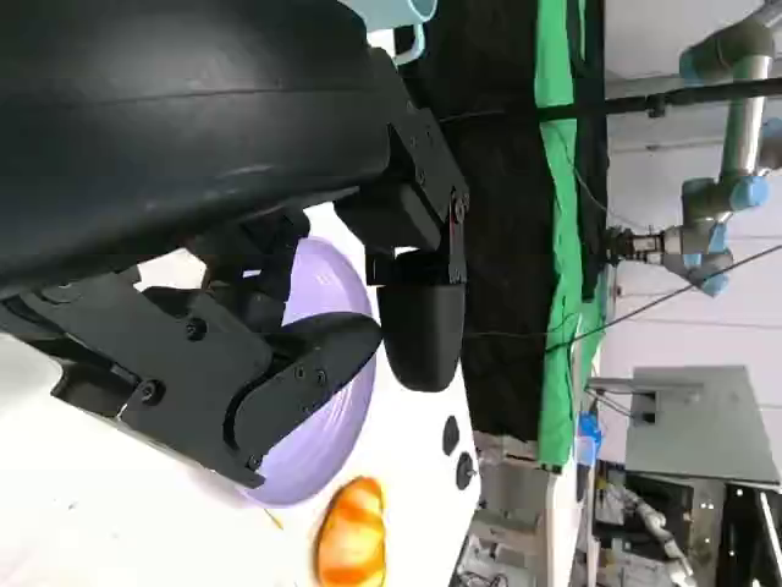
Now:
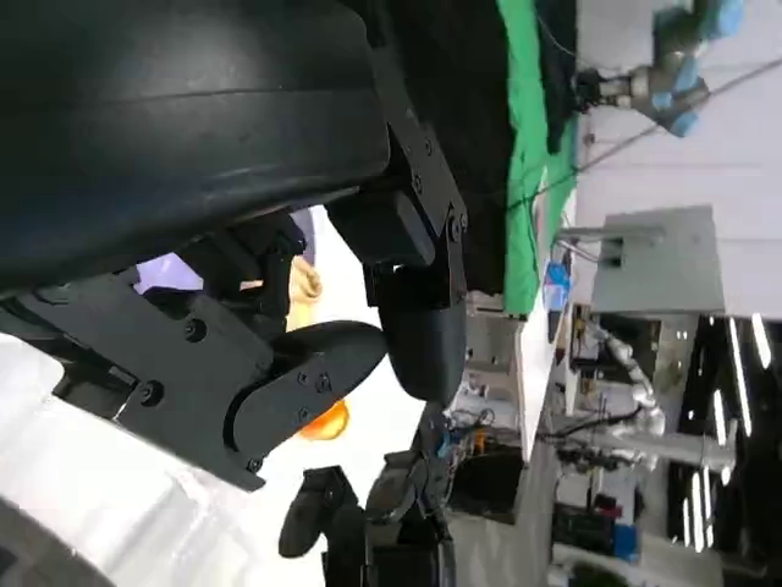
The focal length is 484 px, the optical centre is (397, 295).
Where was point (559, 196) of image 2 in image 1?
[591, 344]
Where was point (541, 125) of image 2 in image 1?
[579, 274]
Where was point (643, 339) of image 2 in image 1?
[674, 507]
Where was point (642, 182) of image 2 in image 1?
[671, 338]
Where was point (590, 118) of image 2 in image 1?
[617, 271]
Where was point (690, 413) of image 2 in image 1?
out of view
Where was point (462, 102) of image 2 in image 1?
[508, 244]
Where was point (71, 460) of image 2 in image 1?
out of view
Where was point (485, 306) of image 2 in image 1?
[516, 453]
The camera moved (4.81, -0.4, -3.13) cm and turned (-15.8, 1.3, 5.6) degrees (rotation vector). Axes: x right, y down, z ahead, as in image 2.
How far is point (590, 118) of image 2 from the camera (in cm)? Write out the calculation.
Same point in image 1: (617, 271)
Lens distortion: small
Without the rotation = (617, 271) rotated by (15.8, -1.3, -5.6) degrees = (606, 110)
Disparity in x = 606 − 590 = 16 px
Pixels from centre = 606 − 397 = 209 px
Depth = (focal length × move right − pixels from centre × move ahead) ÷ disparity = (484 × 4.81 − 209 × (-3.13)) ÷ 16 = (2328.04 − (-654.17)) ÷ 16 = 2982.21 ÷ 16 = 186.4 cm
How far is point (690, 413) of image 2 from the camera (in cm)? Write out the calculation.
Same point in image 1: out of view, so can't triangulate
Depth ≈ 490.9 cm
